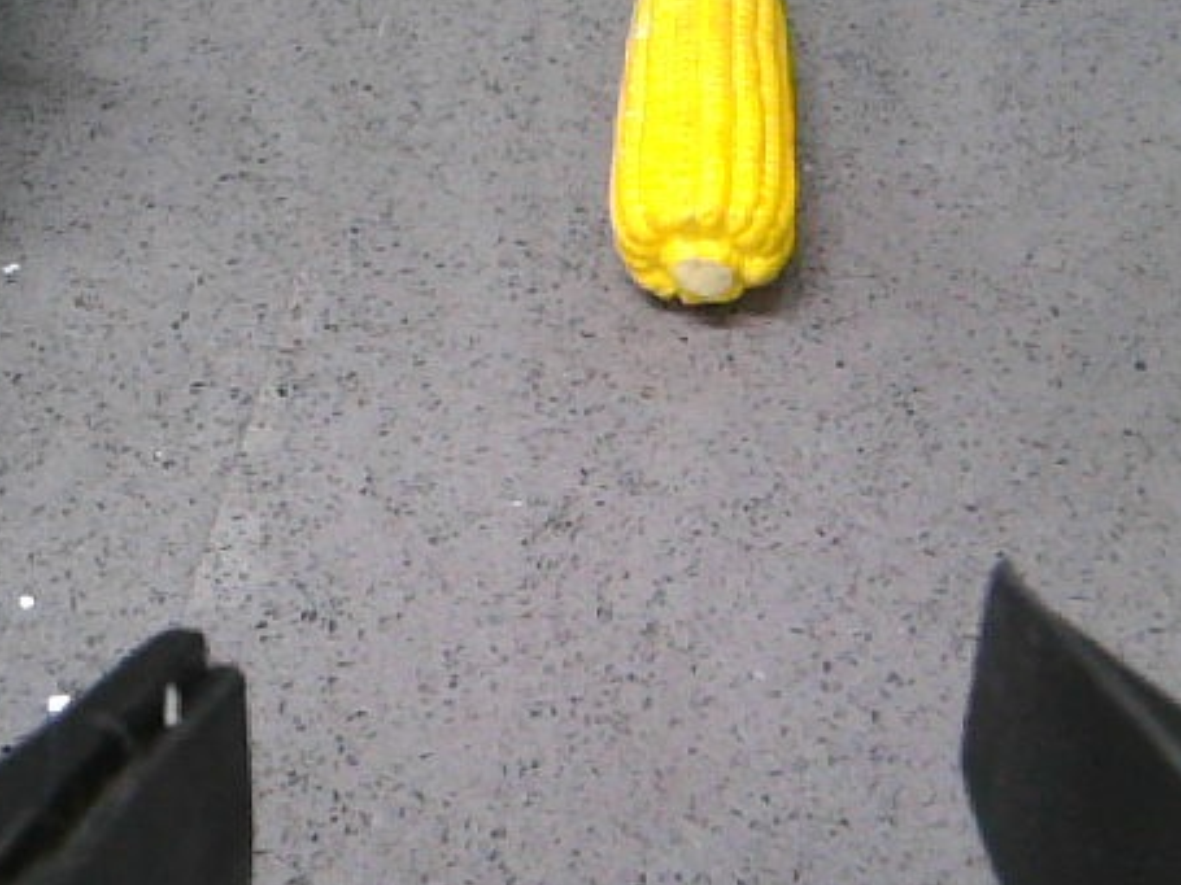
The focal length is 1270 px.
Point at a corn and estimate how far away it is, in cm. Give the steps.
Position in the image: (707, 138)
Endpoints: (621, 90), (792, 90)
Apparent size = 792 - 621 = 171 px
Actual size ≈ 4.9 cm
Depth = focal length * actual size / apparent size = 1270 * 4.9 / 171 = 36.4 cm
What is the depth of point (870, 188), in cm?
39.8
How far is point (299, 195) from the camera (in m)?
0.385
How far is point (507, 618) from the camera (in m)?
0.303
